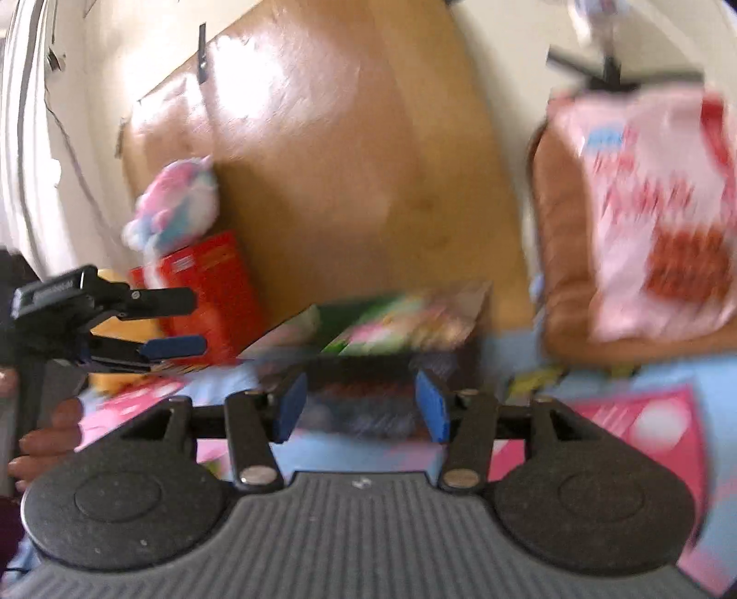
Operator: What's the depth to the red box at x=221, y=286?
Robot: about 482 mm
Operator: Report the depth value at the brown cushion at x=557, y=277.
Robot: about 337 mm
Operator: What's the depth of the green pack at x=392, y=327 in this frame?
Robot: about 243 mm
Operator: How far is the tall brown board at x=346, y=161 away from the green pack at x=392, y=327?
Robot: about 245 mm
Operator: Does the gap between the lens and the tall brown board at x=346, y=161 exceed 900 mm?
Robot: no
Operator: which one closer to camera, the point at x=499, y=359 or the dark pack at x=364, y=392?
Robot: the dark pack at x=364, y=392
Operator: The point at x=449, y=337 and the pastel plush toy at x=175, y=203: which of them is farther from the lens?
Robot: the pastel plush toy at x=175, y=203
Operator: Please report the distance between the lens and the point at x=156, y=372.
Robot: about 528 mm
